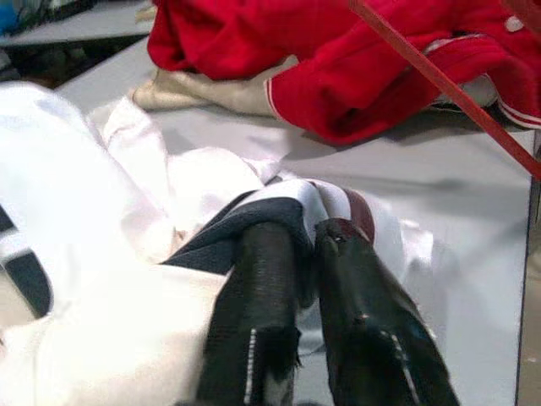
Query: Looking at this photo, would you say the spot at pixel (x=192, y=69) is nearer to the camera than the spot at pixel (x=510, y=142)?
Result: No
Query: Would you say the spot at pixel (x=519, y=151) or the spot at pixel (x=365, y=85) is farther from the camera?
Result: The spot at pixel (x=365, y=85), it's more distant.
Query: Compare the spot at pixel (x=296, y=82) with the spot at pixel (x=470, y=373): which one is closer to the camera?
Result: Going with the spot at pixel (x=470, y=373).
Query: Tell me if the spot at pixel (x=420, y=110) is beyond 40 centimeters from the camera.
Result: No
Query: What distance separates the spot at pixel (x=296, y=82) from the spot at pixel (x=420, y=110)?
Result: Best guess: 11.9 centimeters.
